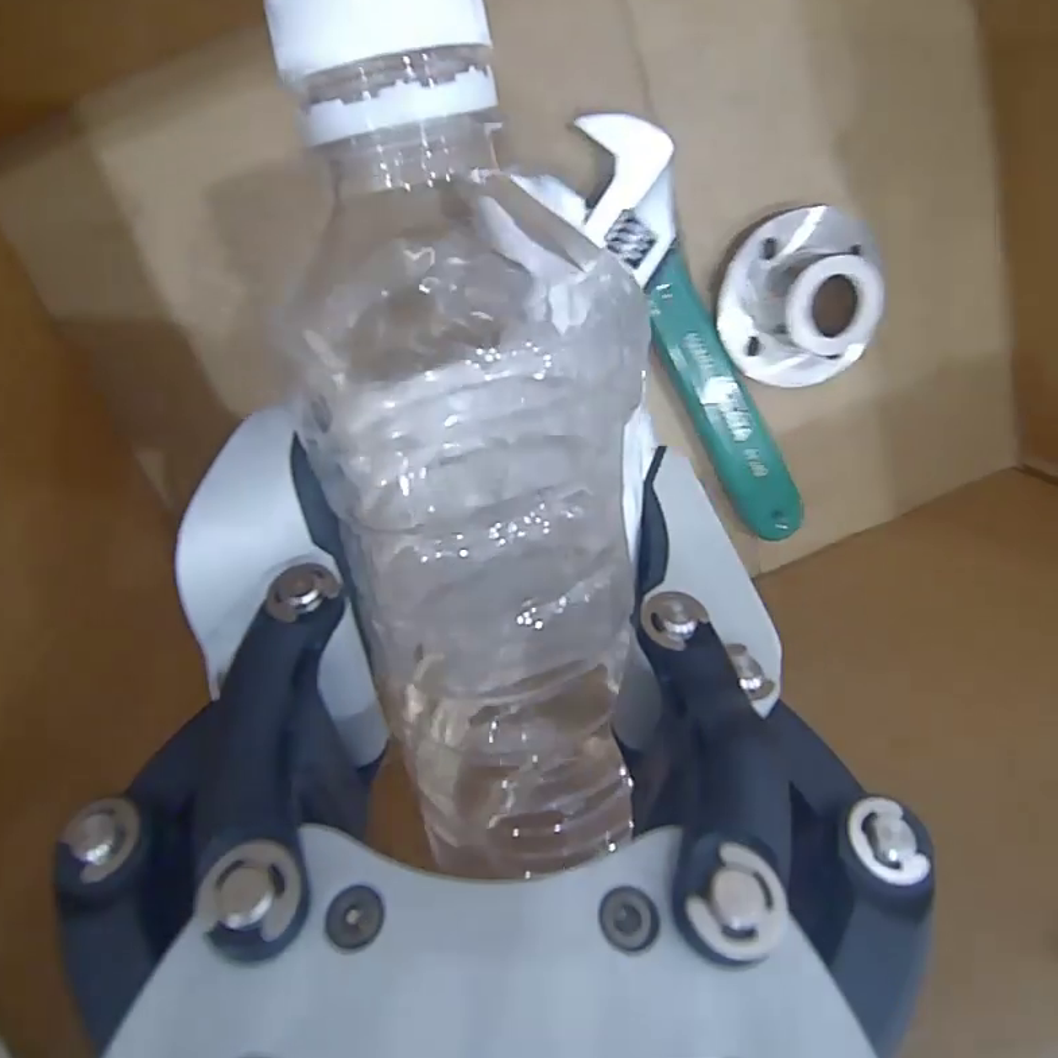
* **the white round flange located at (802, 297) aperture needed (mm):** 52
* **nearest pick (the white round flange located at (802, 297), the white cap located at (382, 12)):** white cap
